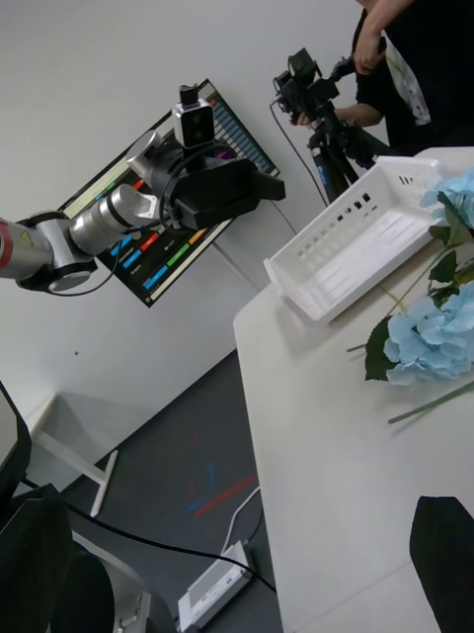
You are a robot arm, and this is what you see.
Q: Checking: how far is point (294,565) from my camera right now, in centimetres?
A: 46.3 centimetres.
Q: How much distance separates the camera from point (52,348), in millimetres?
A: 2713 millimetres.
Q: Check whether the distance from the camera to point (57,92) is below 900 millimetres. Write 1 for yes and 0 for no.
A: 0
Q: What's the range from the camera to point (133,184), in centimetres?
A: 195.1 centimetres.
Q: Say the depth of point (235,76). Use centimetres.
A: 219.3 centimetres.
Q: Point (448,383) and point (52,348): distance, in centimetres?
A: 270.6 centimetres.
